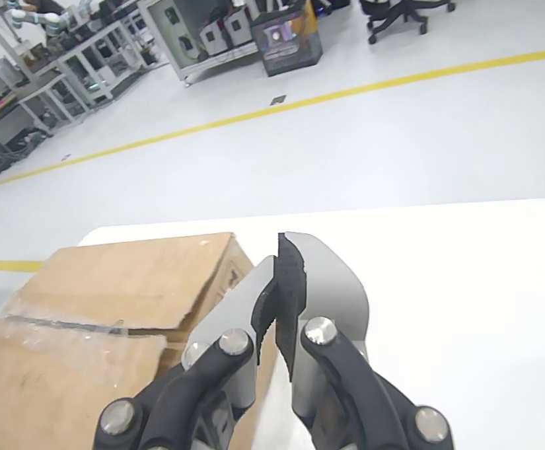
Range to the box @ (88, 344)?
Roughly 11.2 inches.
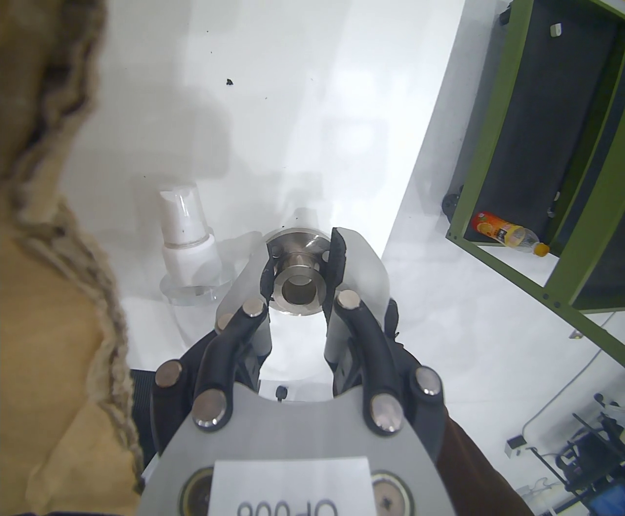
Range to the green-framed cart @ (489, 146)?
Roughly 22.6 inches.
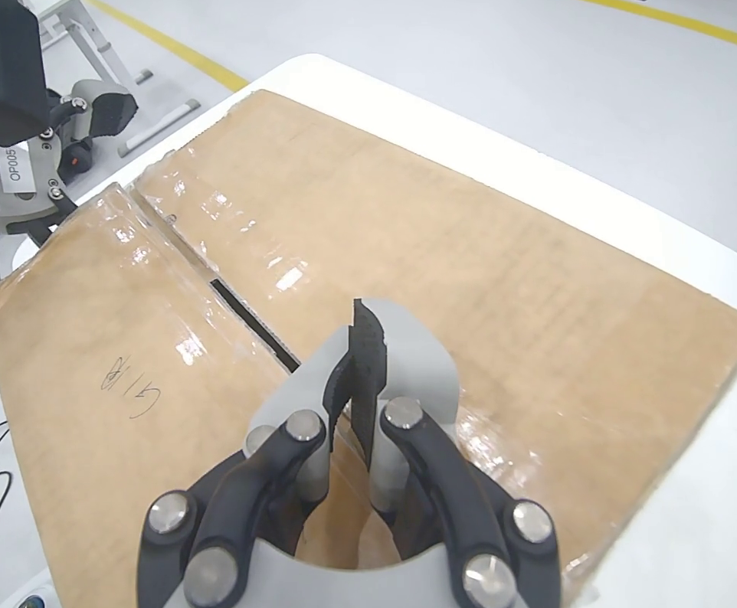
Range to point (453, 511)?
Roughly 2.5 inches.
